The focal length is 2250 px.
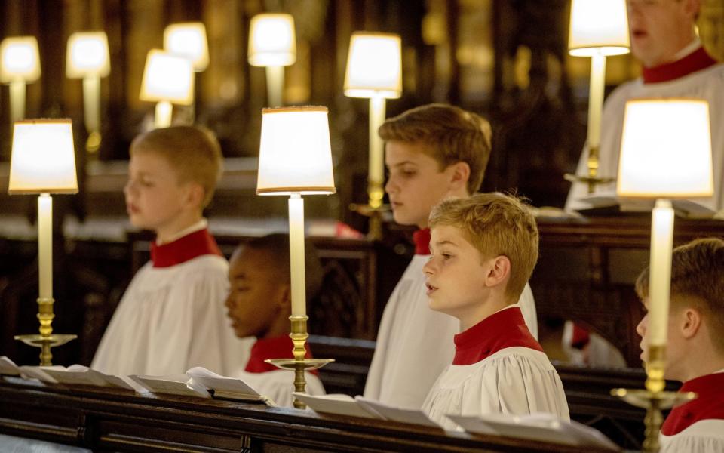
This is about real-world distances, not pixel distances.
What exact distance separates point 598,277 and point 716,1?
5.60 meters

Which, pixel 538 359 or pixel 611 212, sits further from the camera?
pixel 611 212

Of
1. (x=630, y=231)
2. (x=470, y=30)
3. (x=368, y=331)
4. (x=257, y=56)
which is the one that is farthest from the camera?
(x=470, y=30)

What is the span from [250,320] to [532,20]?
5.99 m

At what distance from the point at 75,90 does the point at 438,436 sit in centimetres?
1751

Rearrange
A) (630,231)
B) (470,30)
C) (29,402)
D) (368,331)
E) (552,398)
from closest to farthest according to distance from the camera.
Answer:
1. (552,398)
2. (29,402)
3. (630,231)
4. (368,331)
5. (470,30)

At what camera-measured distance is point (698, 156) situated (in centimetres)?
486

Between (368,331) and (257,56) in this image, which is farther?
(257,56)

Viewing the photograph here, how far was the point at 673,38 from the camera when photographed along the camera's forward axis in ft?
34.0

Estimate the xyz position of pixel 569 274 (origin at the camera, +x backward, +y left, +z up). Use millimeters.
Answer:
(-9832, -909, -209)

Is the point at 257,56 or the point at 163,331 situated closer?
the point at 163,331

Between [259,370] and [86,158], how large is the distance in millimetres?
7437

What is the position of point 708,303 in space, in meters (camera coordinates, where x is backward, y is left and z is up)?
(-6.23, -0.96, -0.21)

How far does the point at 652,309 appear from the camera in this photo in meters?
4.78

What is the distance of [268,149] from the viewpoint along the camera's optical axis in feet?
20.9

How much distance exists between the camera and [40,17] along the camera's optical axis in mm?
22175

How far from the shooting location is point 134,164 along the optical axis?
31.4ft

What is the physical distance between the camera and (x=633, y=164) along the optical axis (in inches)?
191

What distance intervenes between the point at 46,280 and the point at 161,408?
59.0 inches

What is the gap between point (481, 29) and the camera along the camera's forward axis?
16.8 metres

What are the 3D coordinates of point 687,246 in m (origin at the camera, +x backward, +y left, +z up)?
(-6.45, -0.93, -0.06)

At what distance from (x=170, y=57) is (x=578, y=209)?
3.84 metres

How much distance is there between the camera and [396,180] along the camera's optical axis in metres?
7.92
